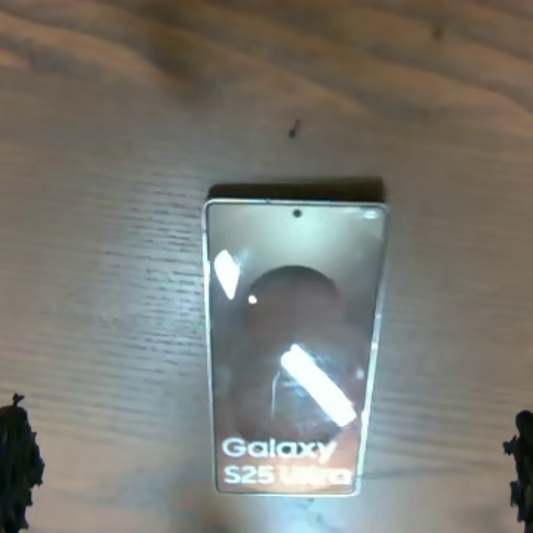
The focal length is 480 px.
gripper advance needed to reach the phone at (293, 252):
0.12 meters
